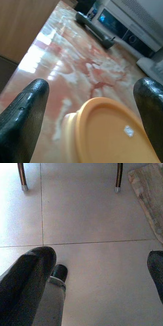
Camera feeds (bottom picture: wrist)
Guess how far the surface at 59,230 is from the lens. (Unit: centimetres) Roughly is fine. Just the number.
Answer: 62
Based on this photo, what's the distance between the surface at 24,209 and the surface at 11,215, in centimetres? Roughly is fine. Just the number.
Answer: 5
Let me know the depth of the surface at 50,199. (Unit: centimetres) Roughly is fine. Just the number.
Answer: 63
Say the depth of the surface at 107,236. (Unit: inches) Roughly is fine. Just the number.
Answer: 25
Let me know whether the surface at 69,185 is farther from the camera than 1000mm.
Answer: nope
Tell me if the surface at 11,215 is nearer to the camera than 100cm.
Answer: yep
